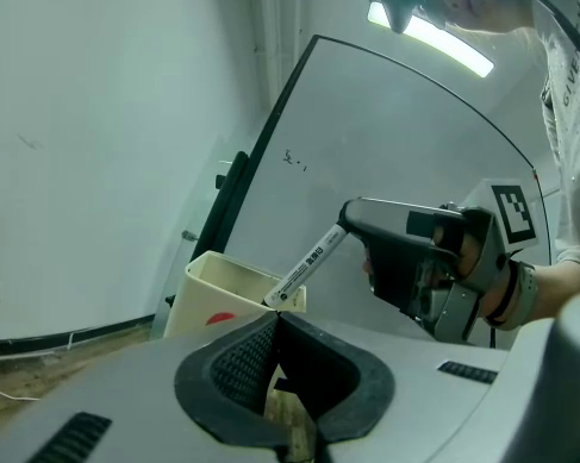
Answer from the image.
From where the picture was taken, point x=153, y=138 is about 1.011 metres away.
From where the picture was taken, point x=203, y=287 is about 0.148 metres away.
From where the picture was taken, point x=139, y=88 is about 0.723 metres away.
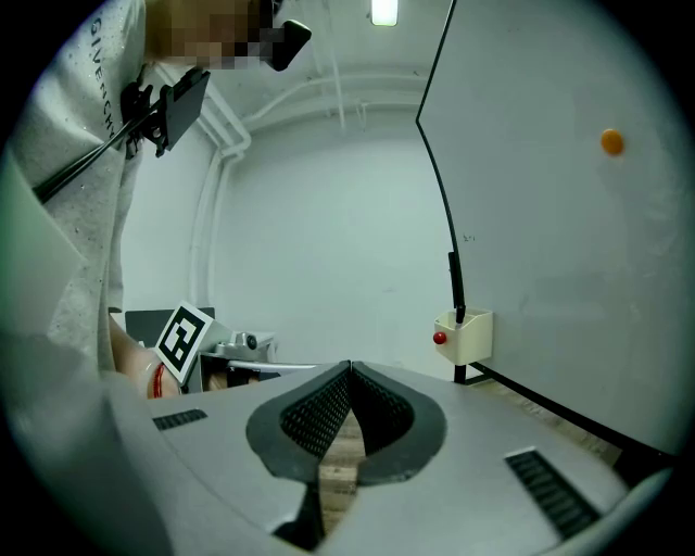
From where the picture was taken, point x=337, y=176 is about 1.660 metres away.
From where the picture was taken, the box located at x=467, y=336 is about 0.299 metres away.
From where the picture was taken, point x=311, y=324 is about 1.564 metres away.
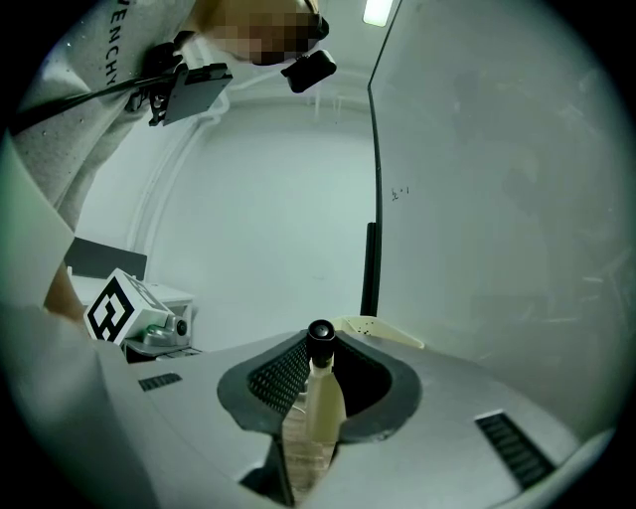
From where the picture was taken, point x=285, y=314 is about 1.245 metres away.
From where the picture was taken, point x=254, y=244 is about 1.338 metres away.
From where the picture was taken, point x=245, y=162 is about 1.490 metres away.
